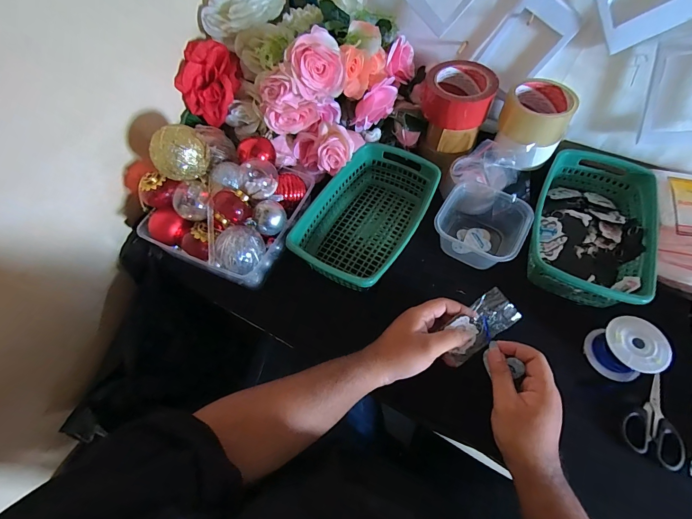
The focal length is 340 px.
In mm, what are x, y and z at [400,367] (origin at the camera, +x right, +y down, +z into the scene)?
(60, 118, 377)

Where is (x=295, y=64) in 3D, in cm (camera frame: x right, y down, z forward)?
(-6.6, -25.3, 44.5)

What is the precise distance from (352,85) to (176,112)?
0.284 meters

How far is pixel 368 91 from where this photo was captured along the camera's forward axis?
520 millimetres

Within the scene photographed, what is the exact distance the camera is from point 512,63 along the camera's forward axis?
534 millimetres

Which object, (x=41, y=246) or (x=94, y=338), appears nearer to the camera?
(x=41, y=246)

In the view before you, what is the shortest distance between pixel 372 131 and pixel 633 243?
0.431m

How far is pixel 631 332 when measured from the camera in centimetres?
41.1

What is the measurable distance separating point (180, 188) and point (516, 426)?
0.501 meters

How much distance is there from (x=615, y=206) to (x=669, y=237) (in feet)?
0.325

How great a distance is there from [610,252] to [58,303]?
0.845m

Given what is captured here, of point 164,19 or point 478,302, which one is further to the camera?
point 164,19

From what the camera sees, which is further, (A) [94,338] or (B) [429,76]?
(A) [94,338]

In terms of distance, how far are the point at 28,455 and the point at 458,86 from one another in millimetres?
957

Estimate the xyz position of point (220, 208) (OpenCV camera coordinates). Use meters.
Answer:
(-0.172, -0.071, 0.472)

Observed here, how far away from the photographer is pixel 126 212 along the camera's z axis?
21.48 inches

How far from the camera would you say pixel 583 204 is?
1.764ft

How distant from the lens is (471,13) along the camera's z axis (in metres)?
0.501

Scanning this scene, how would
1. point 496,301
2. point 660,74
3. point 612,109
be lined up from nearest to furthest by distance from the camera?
point 496,301 < point 660,74 < point 612,109

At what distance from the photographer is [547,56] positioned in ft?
1.664

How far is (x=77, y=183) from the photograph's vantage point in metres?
0.461

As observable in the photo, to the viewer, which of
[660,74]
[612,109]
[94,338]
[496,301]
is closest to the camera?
[496,301]

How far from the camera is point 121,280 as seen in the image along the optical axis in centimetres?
58.5
